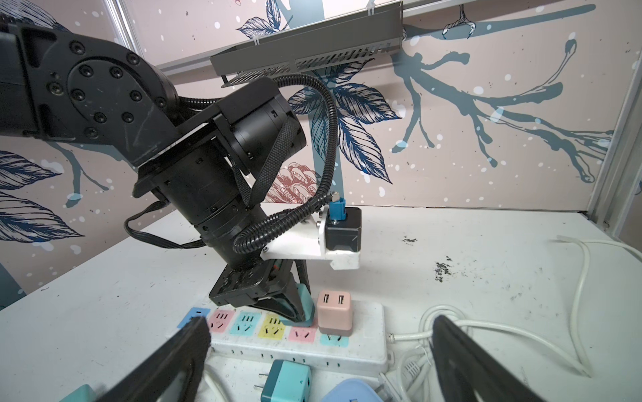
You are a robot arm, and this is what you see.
Query: Is it a move to the right to line the TCP up with the white power strip near (368, 327)?
A: Yes
B: No
Result: A
Query: camera view, up or down, to get the fingers pointed at the white power strip near (368, 327)
A: down
B: up
Result: A
